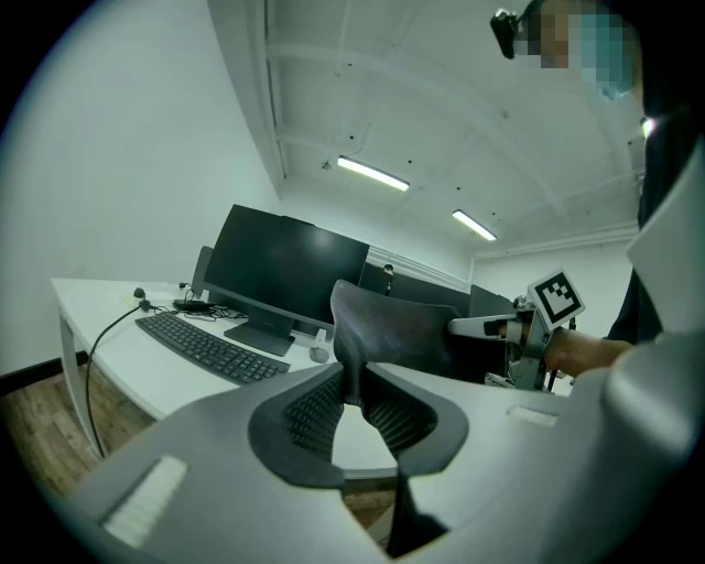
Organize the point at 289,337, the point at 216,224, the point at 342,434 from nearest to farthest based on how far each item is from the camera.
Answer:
the point at 342,434 < the point at 289,337 < the point at 216,224

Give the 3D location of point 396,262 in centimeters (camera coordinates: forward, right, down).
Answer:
(353.7, 96.6, -41.1)

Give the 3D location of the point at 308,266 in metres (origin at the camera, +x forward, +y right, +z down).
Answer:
(0.534, -0.140, -0.051)

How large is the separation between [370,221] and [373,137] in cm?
171.5

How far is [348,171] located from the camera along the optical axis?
305.5 cm

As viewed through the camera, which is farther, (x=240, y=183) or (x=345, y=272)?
(x=240, y=183)

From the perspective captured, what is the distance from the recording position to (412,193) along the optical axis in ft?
10.25

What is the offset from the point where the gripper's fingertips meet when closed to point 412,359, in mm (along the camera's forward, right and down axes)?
(50, 56, 29)

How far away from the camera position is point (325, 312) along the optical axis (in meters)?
0.53

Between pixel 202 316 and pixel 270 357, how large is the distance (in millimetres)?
321

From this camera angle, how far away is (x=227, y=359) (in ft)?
0.98

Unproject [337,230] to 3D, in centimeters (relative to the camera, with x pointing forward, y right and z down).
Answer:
(344.8, -30.0, -108.6)

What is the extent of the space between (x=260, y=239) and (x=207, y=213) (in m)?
1.66

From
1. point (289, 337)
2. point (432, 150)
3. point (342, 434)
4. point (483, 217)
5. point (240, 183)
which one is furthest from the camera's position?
point (483, 217)

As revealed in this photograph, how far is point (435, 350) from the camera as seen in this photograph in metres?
0.18

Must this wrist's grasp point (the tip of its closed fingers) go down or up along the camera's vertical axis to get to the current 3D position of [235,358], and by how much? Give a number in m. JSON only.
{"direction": "down", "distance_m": 0.126}

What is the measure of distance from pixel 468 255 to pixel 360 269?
179.40 inches

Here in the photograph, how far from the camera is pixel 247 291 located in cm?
49.3

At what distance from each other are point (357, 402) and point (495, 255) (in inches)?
185.18

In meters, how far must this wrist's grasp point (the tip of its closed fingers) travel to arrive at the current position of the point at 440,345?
0.13

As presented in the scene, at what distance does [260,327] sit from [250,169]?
8.399 ft

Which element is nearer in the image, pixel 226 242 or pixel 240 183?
pixel 226 242

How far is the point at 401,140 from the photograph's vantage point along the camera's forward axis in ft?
7.01

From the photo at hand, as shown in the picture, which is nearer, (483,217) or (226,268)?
(226,268)

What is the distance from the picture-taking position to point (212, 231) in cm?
156.2

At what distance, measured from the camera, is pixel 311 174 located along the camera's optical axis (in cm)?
338.8

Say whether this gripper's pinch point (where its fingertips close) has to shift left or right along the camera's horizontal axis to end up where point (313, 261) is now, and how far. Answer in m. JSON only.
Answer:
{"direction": "left", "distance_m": 0.134}
